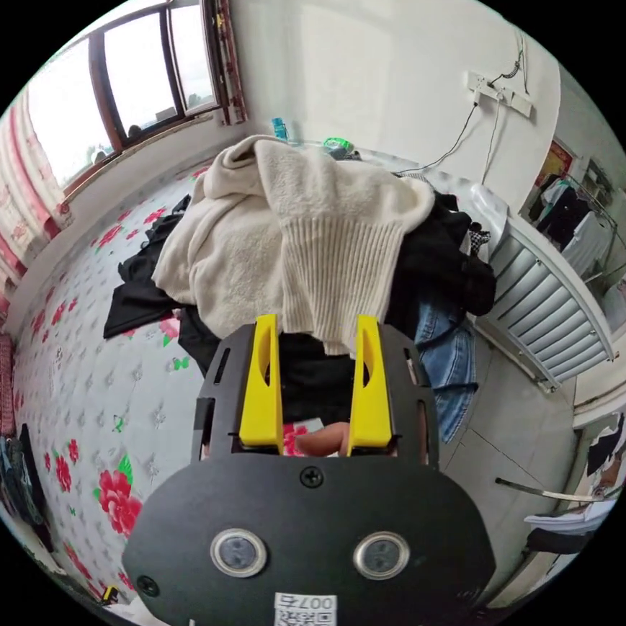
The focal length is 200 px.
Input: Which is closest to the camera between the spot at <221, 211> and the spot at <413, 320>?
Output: The spot at <413, 320>.
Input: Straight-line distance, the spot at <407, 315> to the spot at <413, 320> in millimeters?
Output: Approx. 11 mm.
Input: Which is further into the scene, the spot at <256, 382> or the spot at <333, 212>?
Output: The spot at <333, 212>.
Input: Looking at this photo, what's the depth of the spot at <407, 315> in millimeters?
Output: Approx. 204 mm.
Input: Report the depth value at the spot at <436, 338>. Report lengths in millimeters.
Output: Approx. 174 mm.
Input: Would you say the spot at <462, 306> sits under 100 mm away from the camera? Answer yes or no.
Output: No.
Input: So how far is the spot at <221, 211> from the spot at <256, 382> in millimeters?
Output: Approx. 298 mm.
